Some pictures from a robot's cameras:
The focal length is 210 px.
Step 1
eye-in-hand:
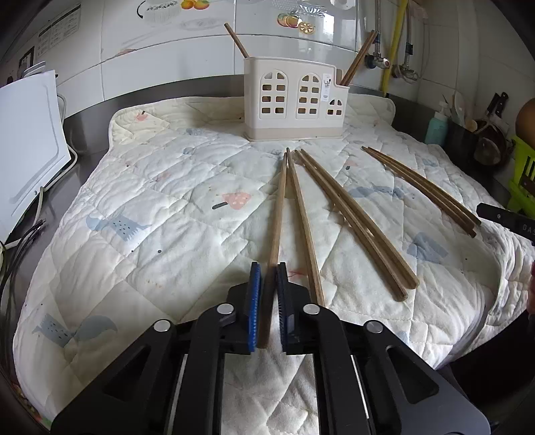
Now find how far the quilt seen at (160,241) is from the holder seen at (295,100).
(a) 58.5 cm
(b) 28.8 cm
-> b
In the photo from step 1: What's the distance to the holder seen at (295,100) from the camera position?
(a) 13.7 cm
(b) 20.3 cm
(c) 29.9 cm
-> c
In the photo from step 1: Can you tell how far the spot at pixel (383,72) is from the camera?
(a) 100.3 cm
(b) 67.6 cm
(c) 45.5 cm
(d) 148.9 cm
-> c
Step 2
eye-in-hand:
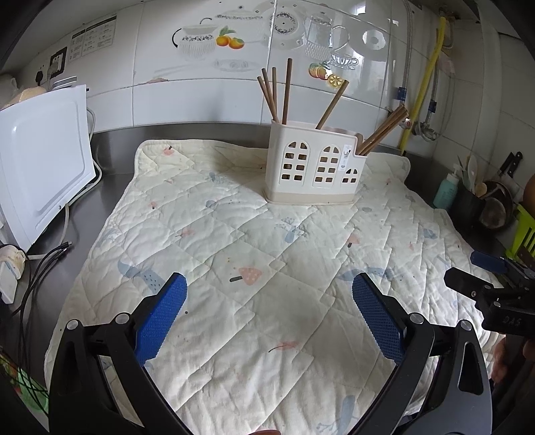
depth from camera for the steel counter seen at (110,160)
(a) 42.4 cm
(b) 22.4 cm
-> a
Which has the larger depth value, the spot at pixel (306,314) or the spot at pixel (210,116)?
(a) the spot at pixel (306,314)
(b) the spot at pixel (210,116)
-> b
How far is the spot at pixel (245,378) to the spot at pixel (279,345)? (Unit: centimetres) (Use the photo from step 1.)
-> 2.6 cm
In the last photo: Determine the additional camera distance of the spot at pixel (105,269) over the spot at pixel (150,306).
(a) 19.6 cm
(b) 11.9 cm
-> b
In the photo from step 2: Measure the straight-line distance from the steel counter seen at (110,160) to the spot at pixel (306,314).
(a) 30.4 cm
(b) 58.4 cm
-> b
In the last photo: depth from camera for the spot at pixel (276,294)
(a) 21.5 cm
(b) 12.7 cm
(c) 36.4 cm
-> a
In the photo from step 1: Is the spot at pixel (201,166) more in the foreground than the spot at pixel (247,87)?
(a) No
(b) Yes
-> b
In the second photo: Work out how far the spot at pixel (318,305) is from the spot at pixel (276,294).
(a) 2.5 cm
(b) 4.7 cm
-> b
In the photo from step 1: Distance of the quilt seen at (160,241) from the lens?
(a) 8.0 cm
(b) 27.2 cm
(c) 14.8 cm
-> c
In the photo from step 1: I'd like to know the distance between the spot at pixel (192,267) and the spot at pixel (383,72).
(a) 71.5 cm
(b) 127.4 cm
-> a
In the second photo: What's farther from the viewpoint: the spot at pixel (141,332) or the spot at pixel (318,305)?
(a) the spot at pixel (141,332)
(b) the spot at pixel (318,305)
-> b
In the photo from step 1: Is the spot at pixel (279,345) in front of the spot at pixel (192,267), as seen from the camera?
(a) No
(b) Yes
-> b
